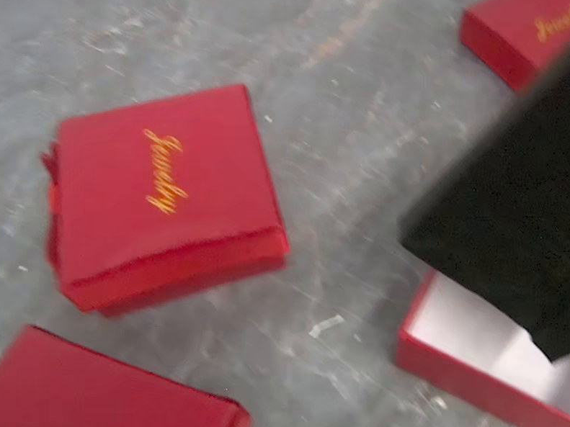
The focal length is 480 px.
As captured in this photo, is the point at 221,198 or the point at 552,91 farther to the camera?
the point at 221,198

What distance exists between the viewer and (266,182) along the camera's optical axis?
21.2 cm

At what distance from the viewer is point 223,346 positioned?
0.21 m

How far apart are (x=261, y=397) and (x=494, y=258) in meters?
0.11

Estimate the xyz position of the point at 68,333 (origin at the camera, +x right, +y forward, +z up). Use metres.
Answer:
(-0.090, 0.228, -0.050)

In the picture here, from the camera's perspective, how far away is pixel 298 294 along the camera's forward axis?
22.2 cm

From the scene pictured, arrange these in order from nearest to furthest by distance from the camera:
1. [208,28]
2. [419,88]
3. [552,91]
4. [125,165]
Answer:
[552,91]
[125,165]
[419,88]
[208,28]

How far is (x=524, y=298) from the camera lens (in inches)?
5.56

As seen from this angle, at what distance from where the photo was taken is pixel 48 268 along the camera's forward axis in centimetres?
24.8

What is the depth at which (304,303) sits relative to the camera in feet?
0.72

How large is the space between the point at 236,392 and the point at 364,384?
2.08 inches

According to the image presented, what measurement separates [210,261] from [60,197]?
0.216ft

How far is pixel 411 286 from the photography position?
217 mm

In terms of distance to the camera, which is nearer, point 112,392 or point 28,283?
point 112,392

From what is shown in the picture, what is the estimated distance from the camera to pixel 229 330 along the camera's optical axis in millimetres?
218

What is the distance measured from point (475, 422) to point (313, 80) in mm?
203

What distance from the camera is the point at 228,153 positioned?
0.22m

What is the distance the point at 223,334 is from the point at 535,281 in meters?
0.13

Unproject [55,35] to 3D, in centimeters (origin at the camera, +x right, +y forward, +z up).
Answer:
(-13.6, 34.4, 10.1)

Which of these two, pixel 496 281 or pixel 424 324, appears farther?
pixel 424 324

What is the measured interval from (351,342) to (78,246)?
4.47 inches

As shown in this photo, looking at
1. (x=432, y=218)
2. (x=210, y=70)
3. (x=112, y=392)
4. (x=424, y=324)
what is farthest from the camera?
(x=210, y=70)

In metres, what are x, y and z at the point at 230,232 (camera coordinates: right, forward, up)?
(-0.020, 0.199, -0.008)
